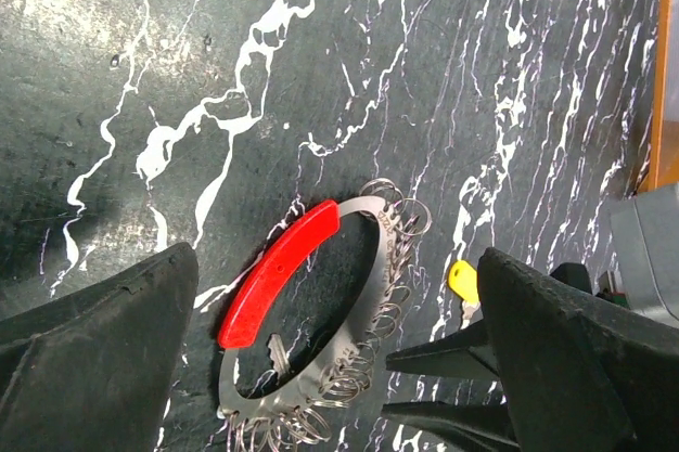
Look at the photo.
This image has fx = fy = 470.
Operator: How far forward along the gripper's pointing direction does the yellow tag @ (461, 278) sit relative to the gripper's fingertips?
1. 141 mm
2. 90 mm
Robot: 2.
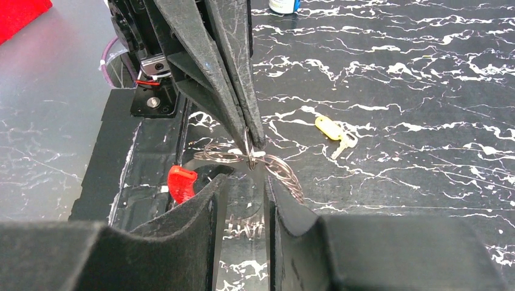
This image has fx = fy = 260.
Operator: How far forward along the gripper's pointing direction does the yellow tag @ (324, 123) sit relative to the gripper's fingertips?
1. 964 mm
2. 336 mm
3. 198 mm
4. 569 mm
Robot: 3.
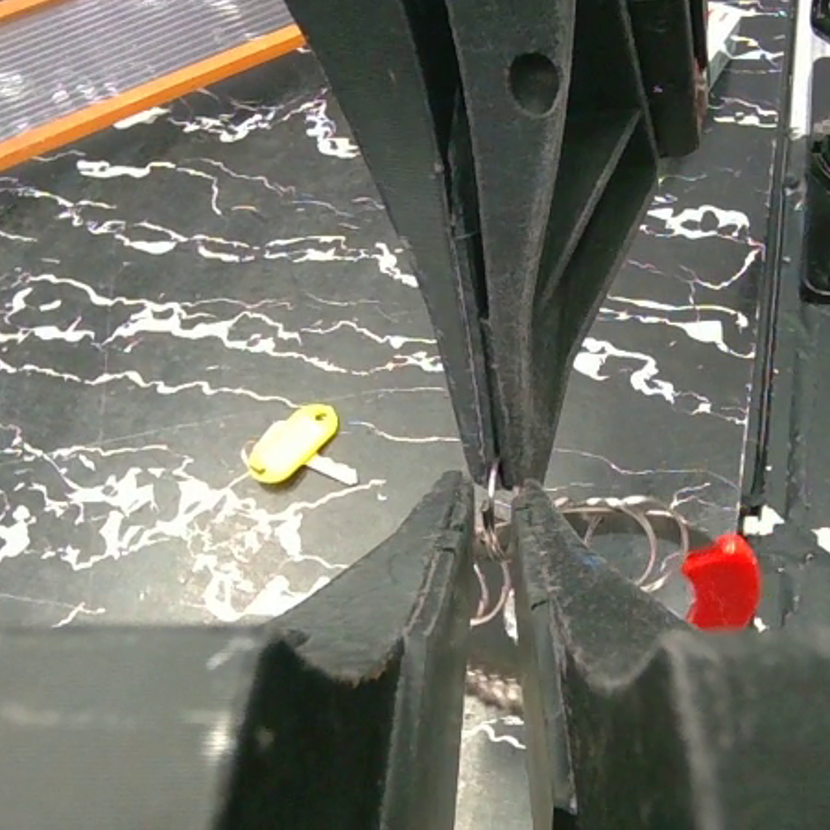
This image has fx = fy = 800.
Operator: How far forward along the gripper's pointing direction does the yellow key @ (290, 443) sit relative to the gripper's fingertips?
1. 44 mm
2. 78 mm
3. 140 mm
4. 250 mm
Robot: 3.
